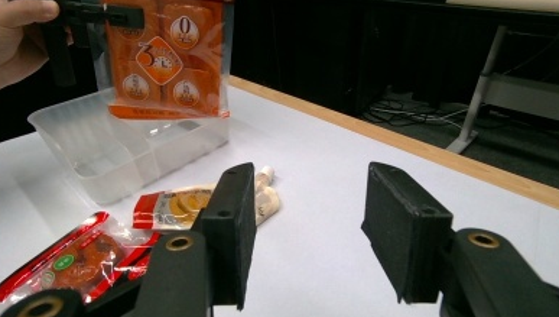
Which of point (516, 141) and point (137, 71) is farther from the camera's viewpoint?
point (516, 141)

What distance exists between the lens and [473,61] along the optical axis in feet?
6.196

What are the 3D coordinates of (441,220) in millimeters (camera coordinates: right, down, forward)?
(37, 14, 70)

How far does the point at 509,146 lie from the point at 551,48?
502 millimetres

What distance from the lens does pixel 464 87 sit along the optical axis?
198.8 centimetres

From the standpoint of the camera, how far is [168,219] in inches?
13.28

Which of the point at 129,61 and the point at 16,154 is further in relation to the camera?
the point at 16,154

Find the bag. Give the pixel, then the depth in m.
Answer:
[168, 52], 0.416 m

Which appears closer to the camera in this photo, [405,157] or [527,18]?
[405,157]

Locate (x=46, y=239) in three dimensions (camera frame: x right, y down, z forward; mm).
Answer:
(-260, 90, 350)

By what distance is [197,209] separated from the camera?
0.348 meters

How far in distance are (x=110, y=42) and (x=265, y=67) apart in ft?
4.335

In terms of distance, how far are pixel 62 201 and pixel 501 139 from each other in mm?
2020

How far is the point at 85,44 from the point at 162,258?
17.13 inches

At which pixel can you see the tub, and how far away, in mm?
(122, 146), 486 mm

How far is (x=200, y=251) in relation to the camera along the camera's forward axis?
0.065 meters

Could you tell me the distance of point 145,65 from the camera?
42.3cm

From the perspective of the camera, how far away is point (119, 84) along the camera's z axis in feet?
1.422

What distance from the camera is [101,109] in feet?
1.536
